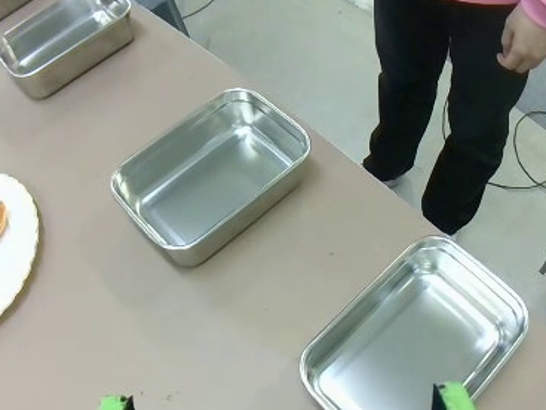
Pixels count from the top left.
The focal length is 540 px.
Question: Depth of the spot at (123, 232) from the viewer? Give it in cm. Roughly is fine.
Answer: 55 centimetres

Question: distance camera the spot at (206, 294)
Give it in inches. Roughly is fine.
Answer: 20 inches

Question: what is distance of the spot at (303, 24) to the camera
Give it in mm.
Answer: 2107 millimetres

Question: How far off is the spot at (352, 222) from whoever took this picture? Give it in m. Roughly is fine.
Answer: 0.54 metres

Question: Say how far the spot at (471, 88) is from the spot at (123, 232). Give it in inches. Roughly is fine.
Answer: 30 inches

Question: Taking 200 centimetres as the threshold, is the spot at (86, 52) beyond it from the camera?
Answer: No

